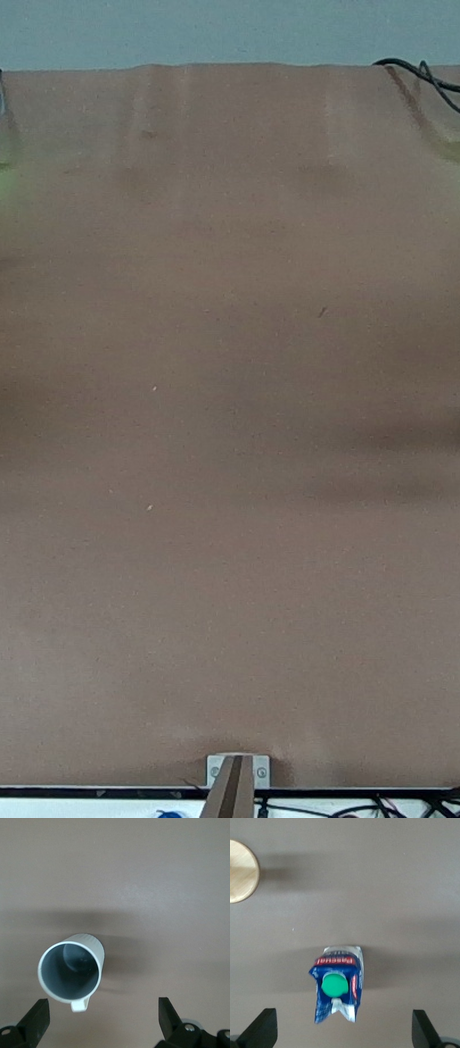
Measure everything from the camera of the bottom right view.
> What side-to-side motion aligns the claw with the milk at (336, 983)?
Left: 1.9 centimetres
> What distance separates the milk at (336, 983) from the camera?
30.7 centimetres
